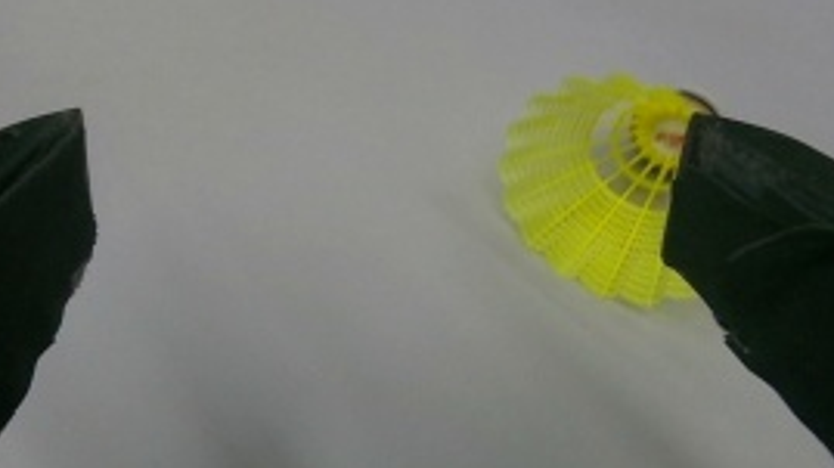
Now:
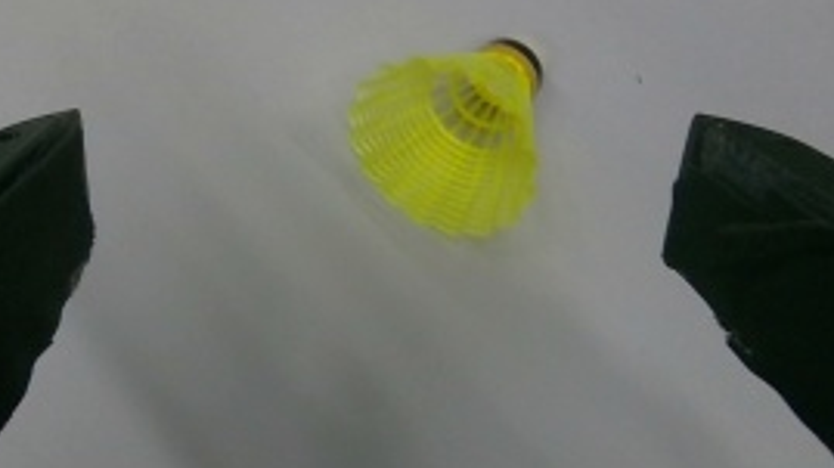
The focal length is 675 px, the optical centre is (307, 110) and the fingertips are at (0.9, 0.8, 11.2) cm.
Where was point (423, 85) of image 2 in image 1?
[582, 140]
